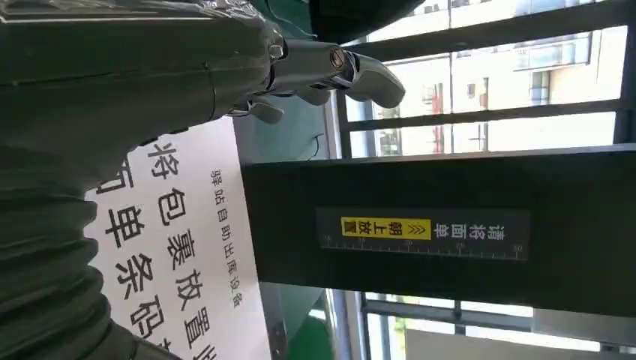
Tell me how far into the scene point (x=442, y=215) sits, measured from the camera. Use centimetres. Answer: 26.5 cm
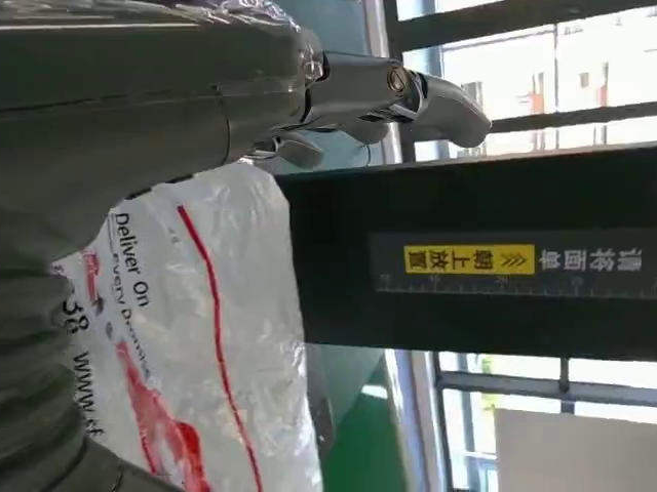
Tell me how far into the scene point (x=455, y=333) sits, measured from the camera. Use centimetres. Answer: 28.3 cm
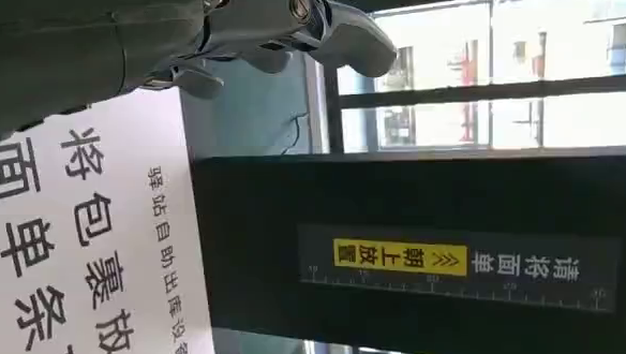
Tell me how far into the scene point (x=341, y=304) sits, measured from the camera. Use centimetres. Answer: 30.4 cm
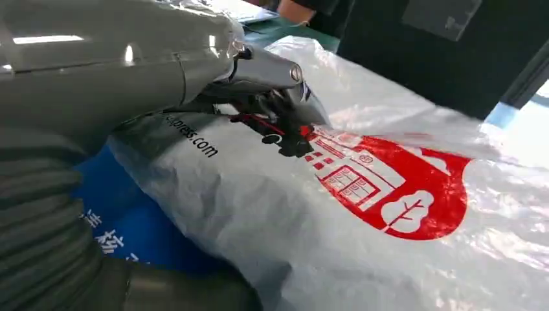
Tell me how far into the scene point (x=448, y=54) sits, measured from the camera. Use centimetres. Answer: 18.9 cm
